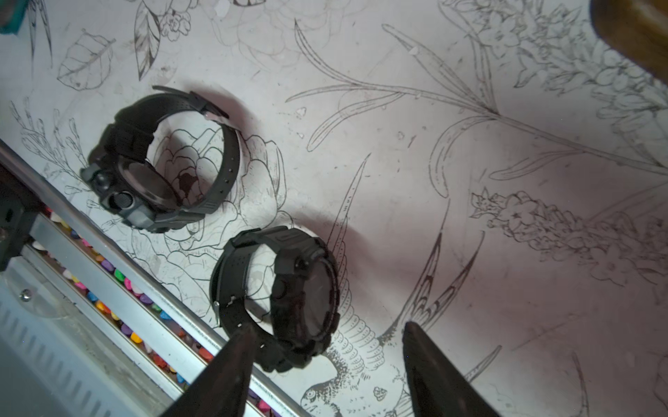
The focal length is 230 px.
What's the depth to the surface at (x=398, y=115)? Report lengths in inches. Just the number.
5.6
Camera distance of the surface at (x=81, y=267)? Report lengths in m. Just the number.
0.189
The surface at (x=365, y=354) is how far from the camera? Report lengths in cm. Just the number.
15.1
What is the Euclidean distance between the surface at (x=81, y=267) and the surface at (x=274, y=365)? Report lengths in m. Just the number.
0.185
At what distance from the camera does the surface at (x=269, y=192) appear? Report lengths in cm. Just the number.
15.9
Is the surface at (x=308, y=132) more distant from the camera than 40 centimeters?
No.
